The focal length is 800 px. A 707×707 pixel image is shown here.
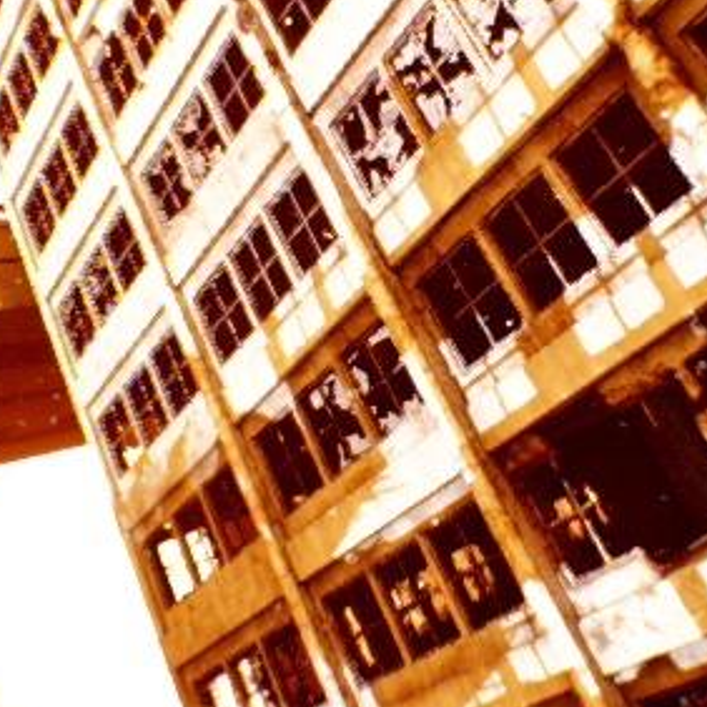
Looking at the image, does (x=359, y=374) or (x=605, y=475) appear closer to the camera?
(x=605, y=475)

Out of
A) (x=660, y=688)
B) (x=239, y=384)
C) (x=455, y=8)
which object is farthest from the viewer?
(x=239, y=384)

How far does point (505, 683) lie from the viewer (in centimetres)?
1120

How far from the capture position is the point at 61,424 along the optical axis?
33371 mm

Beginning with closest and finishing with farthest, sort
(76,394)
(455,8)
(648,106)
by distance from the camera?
(648,106)
(455,8)
(76,394)

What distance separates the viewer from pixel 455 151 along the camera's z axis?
1052cm

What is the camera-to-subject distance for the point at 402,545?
12539mm

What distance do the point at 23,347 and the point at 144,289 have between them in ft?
38.9

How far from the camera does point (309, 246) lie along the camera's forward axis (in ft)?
57.6

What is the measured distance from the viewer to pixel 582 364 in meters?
9.56

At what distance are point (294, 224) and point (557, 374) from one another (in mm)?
8010

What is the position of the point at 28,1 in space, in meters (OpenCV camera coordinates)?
(-7.70, -8.56, 19.47)

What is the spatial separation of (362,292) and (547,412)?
3.59 meters

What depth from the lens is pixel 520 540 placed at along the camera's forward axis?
34.3ft

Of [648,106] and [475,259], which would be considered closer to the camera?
[648,106]

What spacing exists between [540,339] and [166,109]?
9.45 meters

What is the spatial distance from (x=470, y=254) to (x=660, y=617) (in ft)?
20.7

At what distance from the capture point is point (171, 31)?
602 inches

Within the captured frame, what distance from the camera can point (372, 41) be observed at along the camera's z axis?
11.5 metres

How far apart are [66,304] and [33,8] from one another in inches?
280

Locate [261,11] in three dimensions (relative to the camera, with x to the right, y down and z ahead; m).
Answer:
(-1.50, -5.84, 13.28)

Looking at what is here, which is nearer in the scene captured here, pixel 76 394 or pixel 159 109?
pixel 159 109

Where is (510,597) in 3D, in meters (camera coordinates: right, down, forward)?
(4.64, 6.88, 23.58)
